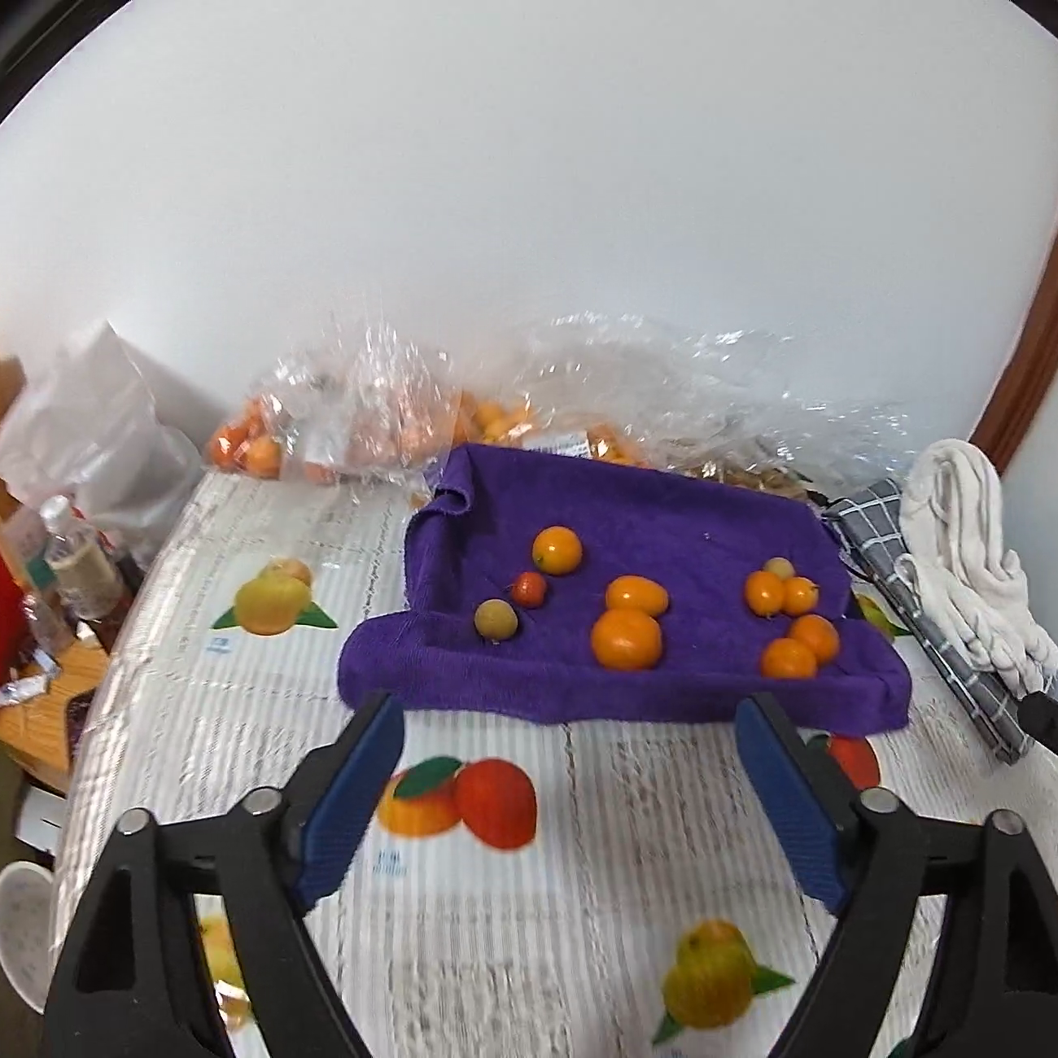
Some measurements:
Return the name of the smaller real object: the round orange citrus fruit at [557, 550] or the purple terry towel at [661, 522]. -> The round orange citrus fruit.
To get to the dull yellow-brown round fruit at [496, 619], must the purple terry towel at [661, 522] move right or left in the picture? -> Left.
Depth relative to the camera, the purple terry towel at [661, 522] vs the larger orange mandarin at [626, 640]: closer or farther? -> Farther.
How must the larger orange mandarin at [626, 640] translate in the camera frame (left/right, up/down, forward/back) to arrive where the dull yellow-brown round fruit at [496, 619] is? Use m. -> 0.077 metres to the left, 0.011 metres up and 0.008 metres forward.
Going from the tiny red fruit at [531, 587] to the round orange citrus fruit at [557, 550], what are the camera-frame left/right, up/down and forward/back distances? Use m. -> 0.016 metres to the right, 0.024 metres up and 0.020 metres forward.
